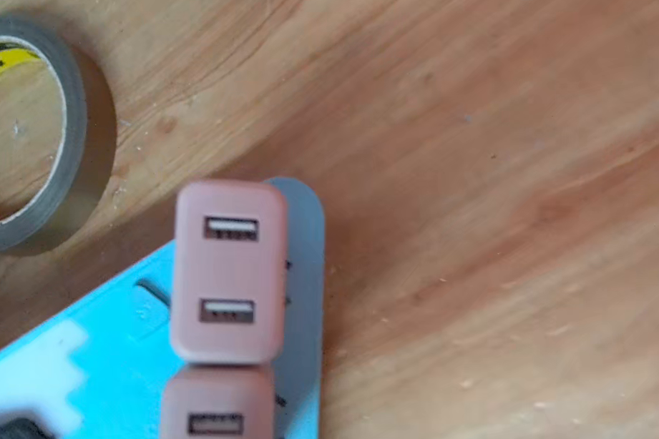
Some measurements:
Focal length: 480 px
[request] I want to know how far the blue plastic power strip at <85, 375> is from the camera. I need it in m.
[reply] About 0.15 m.
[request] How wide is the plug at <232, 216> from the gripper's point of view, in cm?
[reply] About 3 cm.
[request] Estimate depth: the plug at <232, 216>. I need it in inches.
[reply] About 5 in.
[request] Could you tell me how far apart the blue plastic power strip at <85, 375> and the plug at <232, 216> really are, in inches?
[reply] About 3 in.
